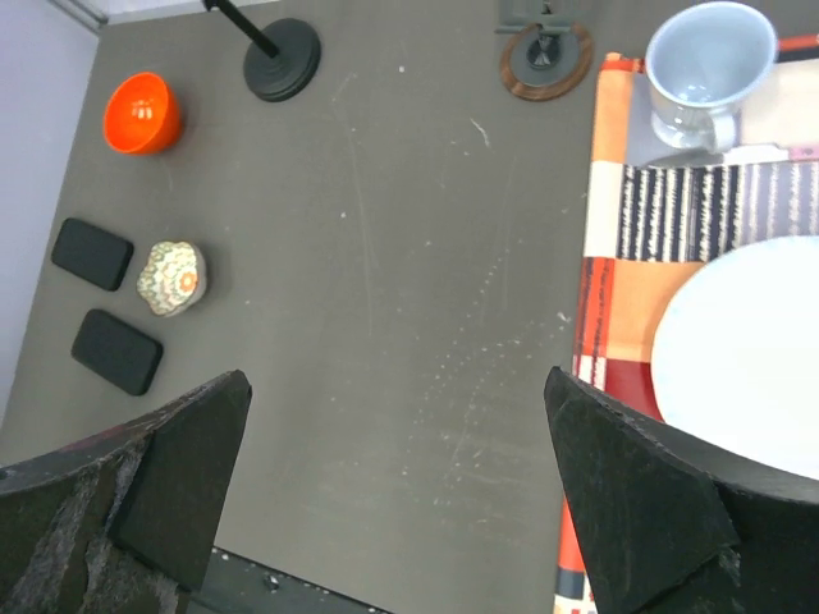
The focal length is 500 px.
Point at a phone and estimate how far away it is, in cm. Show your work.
Position in the image: (109, 346)
Opposite edges: (102, 377), (131, 327)
Size in pixels = sqrt((131 - 102)^2 + (377 - 327)^2) = 58 px
Physical size: about 7.9 cm
Distance from the camera = focal length * physical size / size in pixels = 500 * 7.9 / 58 = 68.1 cm
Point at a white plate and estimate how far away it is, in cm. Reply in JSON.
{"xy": [735, 354], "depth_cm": 39.7}
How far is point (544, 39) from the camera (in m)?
0.508
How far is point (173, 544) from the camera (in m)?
0.100
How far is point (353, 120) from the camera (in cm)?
60.1
